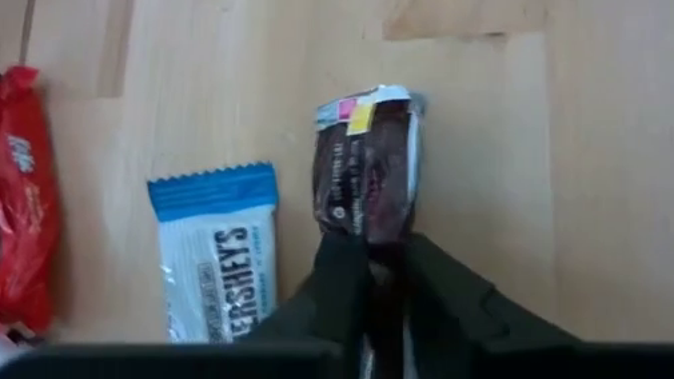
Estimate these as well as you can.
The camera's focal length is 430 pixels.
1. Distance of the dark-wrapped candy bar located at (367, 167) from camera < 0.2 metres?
Yes
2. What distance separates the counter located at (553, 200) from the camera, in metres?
0.096 metres
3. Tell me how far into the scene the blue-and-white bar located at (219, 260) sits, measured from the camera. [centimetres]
10.1 centimetres
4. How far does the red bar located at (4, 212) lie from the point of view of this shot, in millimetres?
120 millimetres
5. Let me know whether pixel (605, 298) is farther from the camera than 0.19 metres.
No
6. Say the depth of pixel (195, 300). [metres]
0.100 metres
